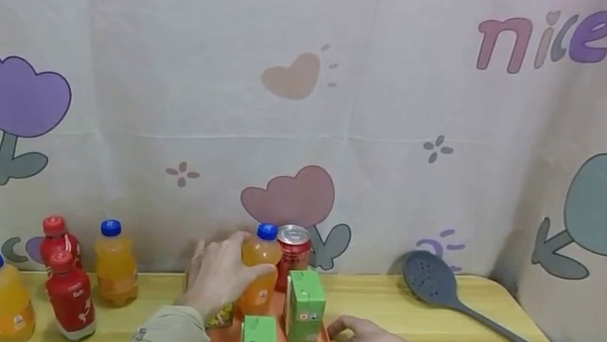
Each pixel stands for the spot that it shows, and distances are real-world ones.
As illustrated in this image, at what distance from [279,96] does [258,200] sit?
19.0 centimetres

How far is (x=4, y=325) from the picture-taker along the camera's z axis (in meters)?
0.52

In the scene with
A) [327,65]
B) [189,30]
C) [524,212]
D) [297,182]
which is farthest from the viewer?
[524,212]

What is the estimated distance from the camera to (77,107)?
0.55 meters

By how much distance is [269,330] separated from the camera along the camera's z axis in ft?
1.73

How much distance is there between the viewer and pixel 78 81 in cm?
53.4

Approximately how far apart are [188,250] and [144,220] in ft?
0.35

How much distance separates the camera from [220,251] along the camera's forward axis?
55.8 centimetres

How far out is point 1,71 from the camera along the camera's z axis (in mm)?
511

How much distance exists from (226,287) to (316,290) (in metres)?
0.15

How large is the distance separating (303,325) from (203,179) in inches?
10.89

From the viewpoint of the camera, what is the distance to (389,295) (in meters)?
0.77

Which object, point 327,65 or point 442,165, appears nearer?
point 327,65

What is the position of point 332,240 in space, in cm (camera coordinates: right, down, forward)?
(4.9, 13.3, 77.3)

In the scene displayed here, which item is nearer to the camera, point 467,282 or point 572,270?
point 572,270

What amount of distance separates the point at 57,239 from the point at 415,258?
1.953 ft

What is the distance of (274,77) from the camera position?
60.1 centimetres

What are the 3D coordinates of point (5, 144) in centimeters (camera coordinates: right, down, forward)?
(-42.0, -4.5, 55.8)

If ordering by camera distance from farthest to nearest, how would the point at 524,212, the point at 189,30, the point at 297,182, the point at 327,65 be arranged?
1. the point at 524,212
2. the point at 297,182
3. the point at 327,65
4. the point at 189,30

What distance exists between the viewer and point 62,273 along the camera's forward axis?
50.9cm

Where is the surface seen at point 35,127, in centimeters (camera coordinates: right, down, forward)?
(-36.6, -7.0, 55.2)

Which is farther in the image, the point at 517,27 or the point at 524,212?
the point at 524,212

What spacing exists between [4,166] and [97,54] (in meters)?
0.25
